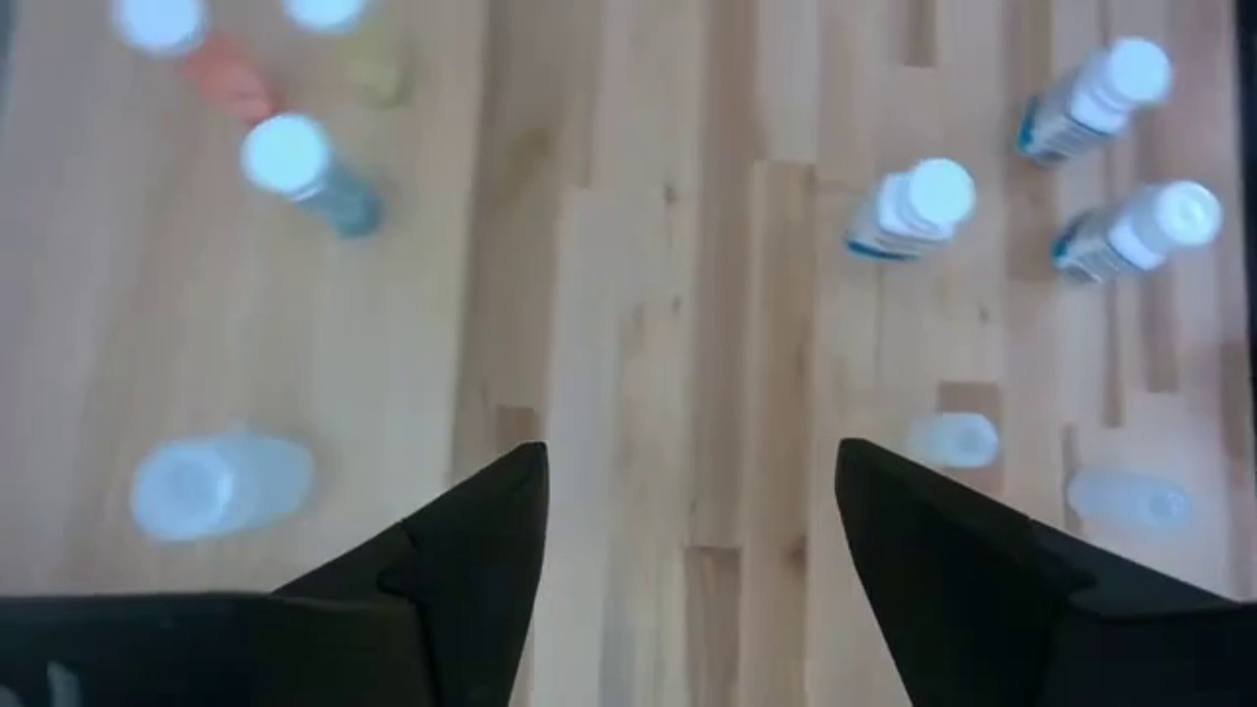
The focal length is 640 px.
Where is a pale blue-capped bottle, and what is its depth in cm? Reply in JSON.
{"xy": [295, 167], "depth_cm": 20.9}
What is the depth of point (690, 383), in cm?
42.1
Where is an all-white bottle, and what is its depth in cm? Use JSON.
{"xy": [1114, 242], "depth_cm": 39.3}
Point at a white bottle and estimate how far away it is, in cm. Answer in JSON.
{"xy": [910, 217], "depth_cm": 36.4}
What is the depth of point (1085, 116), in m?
0.396
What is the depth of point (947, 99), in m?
0.456
